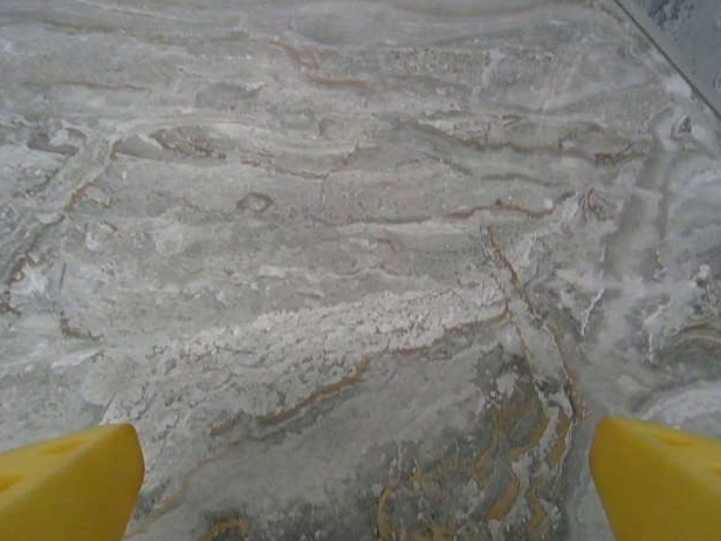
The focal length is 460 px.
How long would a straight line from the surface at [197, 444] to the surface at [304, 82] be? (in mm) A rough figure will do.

184mm

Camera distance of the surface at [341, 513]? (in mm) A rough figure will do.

126mm

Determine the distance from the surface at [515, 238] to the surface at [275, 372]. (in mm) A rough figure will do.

106mm

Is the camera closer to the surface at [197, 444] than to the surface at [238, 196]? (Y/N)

Y

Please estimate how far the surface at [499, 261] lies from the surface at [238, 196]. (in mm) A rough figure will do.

110mm

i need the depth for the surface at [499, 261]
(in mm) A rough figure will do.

176mm

